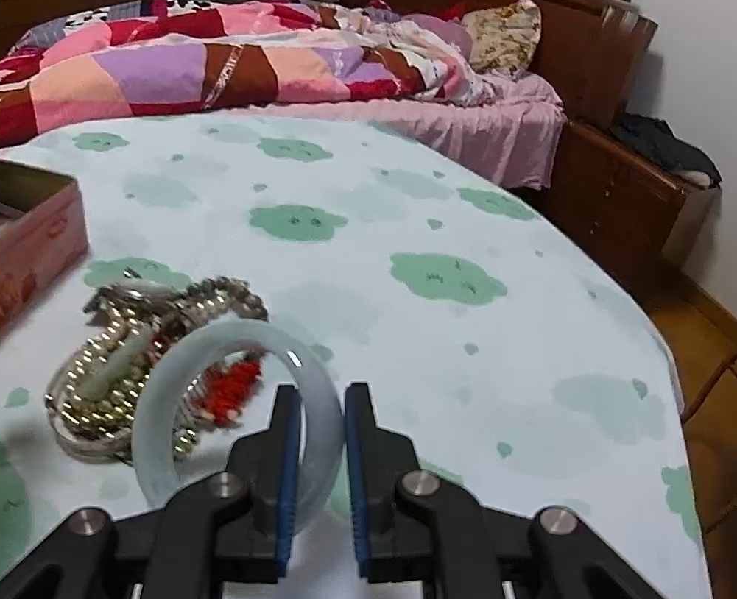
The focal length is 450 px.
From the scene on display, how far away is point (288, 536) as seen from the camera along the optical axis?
0.239 feet

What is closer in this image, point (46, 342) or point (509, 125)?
point (46, 342)

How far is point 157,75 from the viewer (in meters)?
0.80

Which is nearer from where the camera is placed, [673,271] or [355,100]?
[355,100]

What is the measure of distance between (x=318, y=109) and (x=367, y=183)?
2.501ft

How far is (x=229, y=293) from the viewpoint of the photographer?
0.23m

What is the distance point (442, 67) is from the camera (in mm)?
1212

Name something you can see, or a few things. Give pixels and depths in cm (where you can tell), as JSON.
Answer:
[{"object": "round table", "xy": [406, 238], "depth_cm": 30.0}, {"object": "pale jade bangle", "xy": [185, 370]}, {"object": "red tassel", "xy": [231, 391], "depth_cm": 17.9}, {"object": "box", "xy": [37, 238], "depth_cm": 19.7}]

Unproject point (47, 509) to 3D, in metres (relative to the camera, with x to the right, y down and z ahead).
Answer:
(-0.115, 0.080, 0.122)

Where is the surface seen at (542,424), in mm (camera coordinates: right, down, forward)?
(81, 57, 191)

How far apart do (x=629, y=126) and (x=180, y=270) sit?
1650mm

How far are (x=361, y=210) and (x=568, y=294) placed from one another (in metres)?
0.16

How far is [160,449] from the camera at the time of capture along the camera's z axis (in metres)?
0.12

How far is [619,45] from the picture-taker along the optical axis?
1.26m

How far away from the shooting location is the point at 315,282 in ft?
0.83

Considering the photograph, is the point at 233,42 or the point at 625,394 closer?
the point at 625,394

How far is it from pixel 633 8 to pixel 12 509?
6.812ft

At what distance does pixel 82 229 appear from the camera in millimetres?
237
